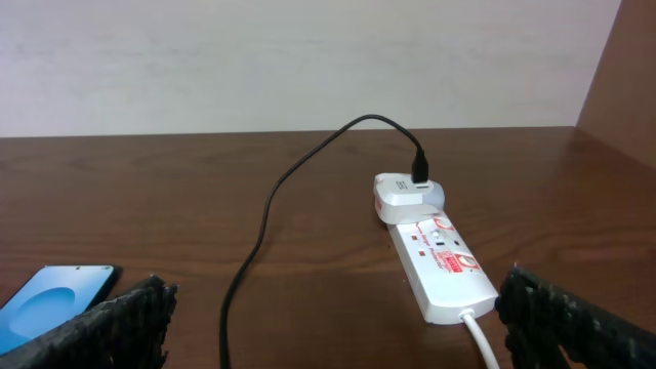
The separation between the fingertips and the phone at (x=65, y=288) measures 0.311 m.
The side-to-side move that centers the gripper on the power strip at (x=454, y=291) is 0.106 m right.
In the gripper's forward direction, the gap from the tips to the power strip at (x=454, y=291) measures 0.141 m.
